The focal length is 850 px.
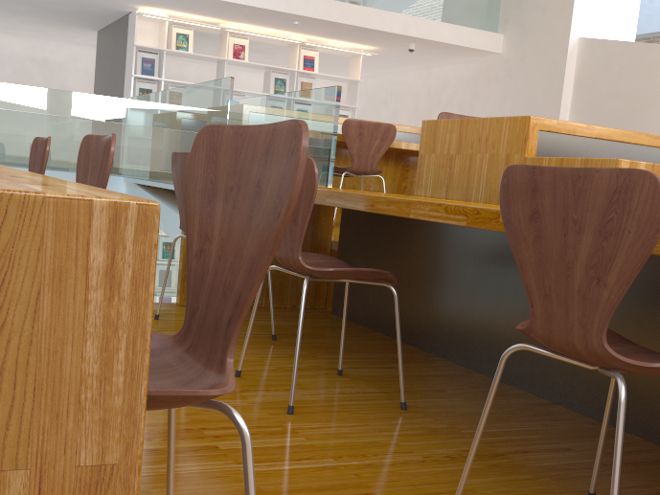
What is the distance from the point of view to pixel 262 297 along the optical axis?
4101 mm

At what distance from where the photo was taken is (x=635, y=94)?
8.44 metres

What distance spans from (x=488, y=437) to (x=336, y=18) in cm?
754

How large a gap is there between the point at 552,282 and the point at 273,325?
6.35 feet

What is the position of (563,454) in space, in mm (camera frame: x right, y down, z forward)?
(596, 528, 2155)

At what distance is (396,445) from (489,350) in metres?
1.02

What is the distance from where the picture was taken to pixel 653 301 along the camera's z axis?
2.38m

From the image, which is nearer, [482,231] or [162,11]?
[482,231]

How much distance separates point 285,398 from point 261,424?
0.29m

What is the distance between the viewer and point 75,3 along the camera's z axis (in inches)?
375

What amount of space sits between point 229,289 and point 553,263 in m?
0.67

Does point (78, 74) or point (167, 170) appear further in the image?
point (78, 74)

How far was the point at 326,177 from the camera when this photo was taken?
4.31 meters

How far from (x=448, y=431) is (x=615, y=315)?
0.64 m

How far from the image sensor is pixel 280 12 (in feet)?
29.4

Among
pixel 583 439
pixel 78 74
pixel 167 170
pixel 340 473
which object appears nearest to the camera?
pixel 340 473

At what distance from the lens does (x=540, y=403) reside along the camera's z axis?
8.80 ft

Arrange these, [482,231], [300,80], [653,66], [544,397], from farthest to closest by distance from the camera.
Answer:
[300,80] > [653,66] > [482,231] > [544,397]

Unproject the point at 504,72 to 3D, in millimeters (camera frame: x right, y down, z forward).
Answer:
(2041, -2050, 10102)

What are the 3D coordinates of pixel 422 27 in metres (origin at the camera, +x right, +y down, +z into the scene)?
(1.04, -2.46, 9.67)

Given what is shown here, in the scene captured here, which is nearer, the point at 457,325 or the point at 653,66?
the point at 457,325

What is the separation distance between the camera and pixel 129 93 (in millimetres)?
9530

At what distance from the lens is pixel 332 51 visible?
420 inches
